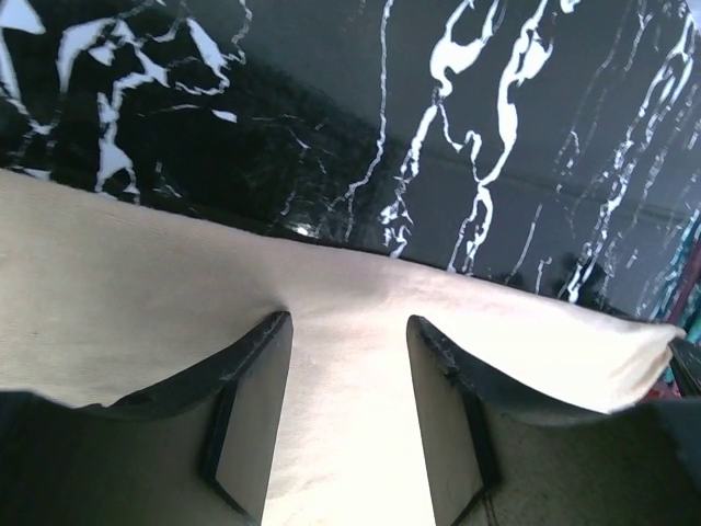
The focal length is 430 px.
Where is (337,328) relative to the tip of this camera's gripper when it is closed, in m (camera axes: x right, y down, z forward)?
(-0.004, 0.005, 0.019)

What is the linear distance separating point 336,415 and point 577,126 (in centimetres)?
18.6

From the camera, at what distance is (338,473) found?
21.4cm

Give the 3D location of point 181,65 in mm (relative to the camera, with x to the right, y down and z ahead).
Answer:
(-42, -50, 105)

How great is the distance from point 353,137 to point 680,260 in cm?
40.6

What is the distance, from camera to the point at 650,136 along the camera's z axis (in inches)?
10.48

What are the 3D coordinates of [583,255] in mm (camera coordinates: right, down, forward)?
(151, -7, 277)

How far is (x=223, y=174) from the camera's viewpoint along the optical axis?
0.122 meters

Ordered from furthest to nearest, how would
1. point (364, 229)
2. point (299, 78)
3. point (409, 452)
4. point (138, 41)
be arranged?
point (409, 452) > point (364, 229) > point (299, 78) > point (138, 41)

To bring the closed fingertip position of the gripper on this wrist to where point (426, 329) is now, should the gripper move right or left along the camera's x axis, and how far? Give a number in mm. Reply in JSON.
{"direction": "right", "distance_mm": 23}

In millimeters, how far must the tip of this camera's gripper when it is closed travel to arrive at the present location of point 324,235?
32

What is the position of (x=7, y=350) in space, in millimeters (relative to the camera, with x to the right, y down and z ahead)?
(-85, 20, 104)

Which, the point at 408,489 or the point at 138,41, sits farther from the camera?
the point at 408,489

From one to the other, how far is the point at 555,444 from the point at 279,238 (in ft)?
0.358

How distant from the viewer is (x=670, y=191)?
0.320 metres

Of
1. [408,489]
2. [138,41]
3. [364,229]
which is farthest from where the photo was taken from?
[408,489]

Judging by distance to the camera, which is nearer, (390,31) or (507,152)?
(390,31)

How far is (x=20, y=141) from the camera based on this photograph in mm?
93

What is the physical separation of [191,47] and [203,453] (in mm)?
94

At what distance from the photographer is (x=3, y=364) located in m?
0.105

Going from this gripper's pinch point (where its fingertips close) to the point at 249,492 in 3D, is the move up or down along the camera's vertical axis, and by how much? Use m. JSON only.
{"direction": "down", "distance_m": 0.030}

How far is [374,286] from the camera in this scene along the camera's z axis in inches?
6.73

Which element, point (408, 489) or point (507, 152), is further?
point (408, 489)

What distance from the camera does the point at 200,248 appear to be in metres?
0.125

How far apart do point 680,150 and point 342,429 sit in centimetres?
30.4

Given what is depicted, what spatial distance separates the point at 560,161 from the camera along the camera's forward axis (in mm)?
218

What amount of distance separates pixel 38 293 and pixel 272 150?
7.1 cm
